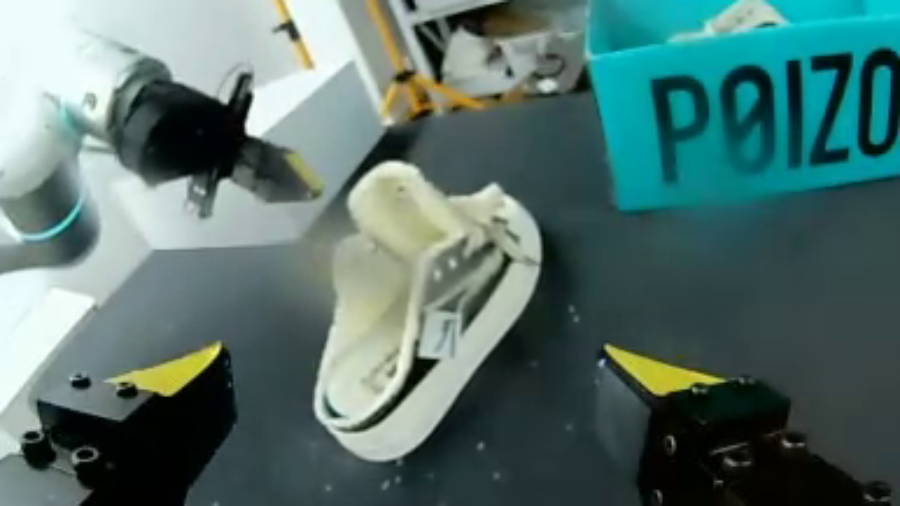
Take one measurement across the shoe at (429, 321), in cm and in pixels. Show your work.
True size ≈ 12.9 cm
Opposite edges: (333, 295), (500, 340)
Size in the image = √((500 - 333)² + (340 - 295)²) = 173 px
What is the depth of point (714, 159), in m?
0.370
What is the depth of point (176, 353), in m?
0.508
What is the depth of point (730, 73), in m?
0.324
